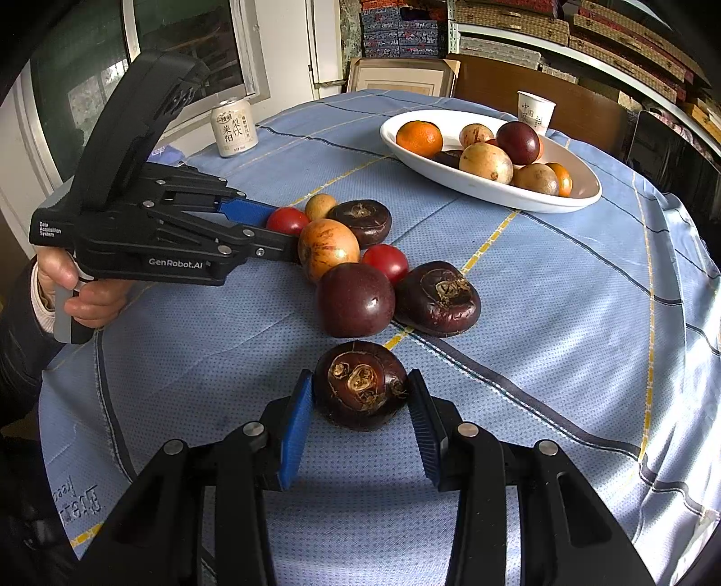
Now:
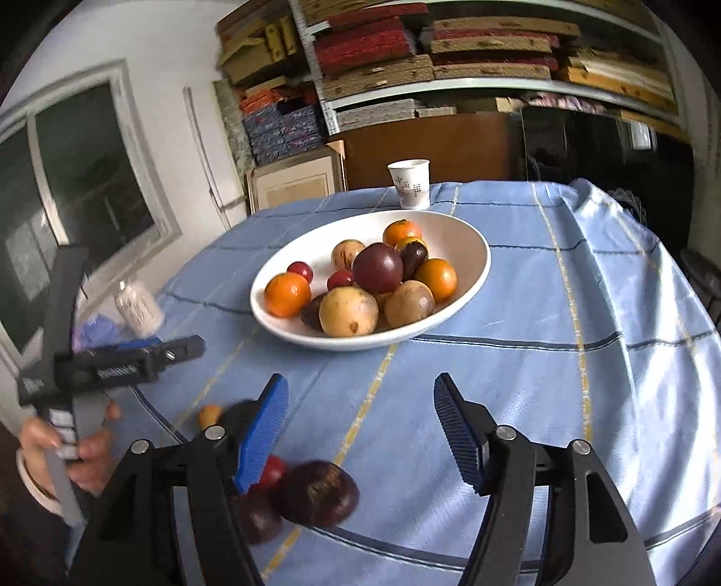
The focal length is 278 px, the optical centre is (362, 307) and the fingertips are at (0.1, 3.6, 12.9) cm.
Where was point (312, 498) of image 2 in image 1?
[441, 295]
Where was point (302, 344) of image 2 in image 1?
[434, 176]
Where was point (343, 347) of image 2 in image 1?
[476, 190]
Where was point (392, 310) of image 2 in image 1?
[524, 180]
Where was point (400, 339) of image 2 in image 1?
[528, 204]
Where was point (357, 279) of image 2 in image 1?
[500, 143]
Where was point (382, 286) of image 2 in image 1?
[520, 158]
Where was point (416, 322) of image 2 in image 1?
[545, 194]
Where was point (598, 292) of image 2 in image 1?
[671, 268]
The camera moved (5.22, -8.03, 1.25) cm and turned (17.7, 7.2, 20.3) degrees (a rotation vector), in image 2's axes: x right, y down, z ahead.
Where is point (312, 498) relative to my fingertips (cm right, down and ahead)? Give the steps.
Same point in image 1: (441, 295)
Lens distortion: too large to triangulate
Depth by eye ≈ 12.5 cm
Right of the camera ≈ -2.7 cm
Down from the camera ≈ 10.5 cm
From the fingertips = (right, down, depth) - fingertips = (-2.7, 10.5, 12.5) - (0.1, 3.6, 12.9) = (-2.8, 6.9, -0.4) cm
If I closed now, would that point be between the fingertips? no
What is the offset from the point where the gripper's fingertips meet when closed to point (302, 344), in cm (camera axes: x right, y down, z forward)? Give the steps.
Same point in image 1: (434, 176)
Lens distortion: too large to triangulate
Depth by eye ≈ 20.7 cm
Right of the camera = (x - centre x) · depth / focal length = (302 - 362) · 20.7 / 278 = -4.5 cm
Down from the camera = (y - centre y) · depth / focal length = (344 - 307) · 20.7 / 278 = 2.8 cm
From the fingertips = (right, down, depth) - fingertips = (-4.5, 2.8, 20.7) - (0.1, 3.6, 12.9) = (-4.6, -0.8, 7.8) cm
If I closed now, would that point be between the fingertips? no
